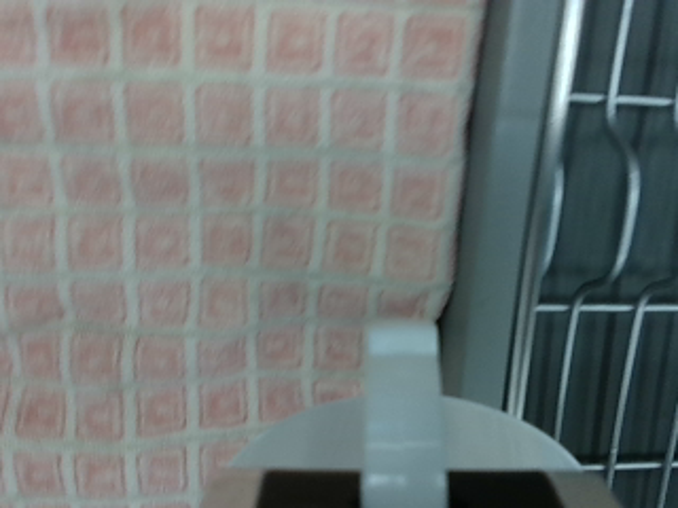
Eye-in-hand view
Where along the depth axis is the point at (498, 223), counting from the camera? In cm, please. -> Somewhere near 20.9 centimeters.
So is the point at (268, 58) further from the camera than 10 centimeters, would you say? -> yep
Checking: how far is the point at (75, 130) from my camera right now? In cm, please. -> Depth: 21.1 centimeters.
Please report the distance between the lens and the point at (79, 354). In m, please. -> Approximately 0.235 meters.
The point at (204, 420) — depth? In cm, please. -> I'd estimate 24.6 centimeters.
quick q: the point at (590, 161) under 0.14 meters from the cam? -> nope
